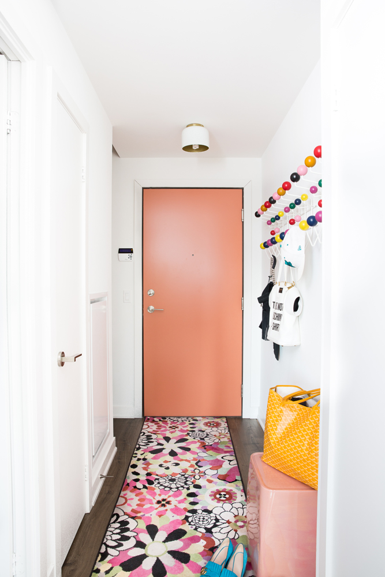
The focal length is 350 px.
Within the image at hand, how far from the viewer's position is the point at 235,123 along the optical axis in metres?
2.43

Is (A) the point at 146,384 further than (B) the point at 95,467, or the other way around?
(A) the point at 146,384

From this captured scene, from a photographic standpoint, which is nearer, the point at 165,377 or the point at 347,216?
the point at 347,216

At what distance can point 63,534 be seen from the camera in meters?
1.50

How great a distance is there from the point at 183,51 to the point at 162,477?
2.39 metres

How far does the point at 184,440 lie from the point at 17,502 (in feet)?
5.31

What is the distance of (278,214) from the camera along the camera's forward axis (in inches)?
84.5

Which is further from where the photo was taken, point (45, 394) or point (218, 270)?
point (218, 270)

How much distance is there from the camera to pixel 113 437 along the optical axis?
2549mm

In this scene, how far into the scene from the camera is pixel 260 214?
2506 mm

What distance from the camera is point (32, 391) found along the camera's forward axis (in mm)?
1229

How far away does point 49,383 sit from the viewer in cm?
135

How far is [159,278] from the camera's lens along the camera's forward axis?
10.2 ft

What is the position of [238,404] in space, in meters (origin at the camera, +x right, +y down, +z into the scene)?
(0.42, 1.05, 3.13)

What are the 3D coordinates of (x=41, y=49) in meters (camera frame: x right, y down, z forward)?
(-0.56, -0.88, 1.28)

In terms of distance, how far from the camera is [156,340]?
311 centimetres

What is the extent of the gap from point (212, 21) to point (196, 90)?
1.78ft

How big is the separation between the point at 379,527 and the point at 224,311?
94.4 inches

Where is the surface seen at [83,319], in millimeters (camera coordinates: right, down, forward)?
(-577, 166, 1832)

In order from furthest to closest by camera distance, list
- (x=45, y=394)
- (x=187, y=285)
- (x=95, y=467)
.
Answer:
1. (x=187, y=285)
2. (x=95, y=467)
3. (x=45, y=394)

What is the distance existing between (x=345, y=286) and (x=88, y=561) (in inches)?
62.9

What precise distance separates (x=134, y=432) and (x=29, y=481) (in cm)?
168

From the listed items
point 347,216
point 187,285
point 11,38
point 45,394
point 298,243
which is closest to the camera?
point 347,216
